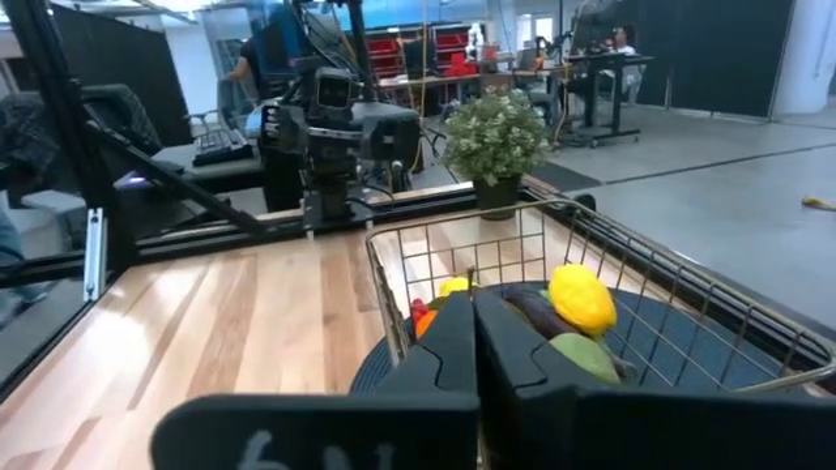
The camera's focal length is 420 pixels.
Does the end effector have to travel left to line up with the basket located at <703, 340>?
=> no
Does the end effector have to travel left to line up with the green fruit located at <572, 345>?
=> no
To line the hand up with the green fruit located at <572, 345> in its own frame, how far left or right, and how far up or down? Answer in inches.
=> 3.6 in right and 4.6 in down
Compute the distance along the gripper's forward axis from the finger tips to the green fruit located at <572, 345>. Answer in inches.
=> 6.1 in
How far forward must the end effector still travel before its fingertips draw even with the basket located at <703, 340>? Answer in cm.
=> 25.6 cm
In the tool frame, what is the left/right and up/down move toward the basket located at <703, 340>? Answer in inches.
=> 10.4 in right and 7.2 in down
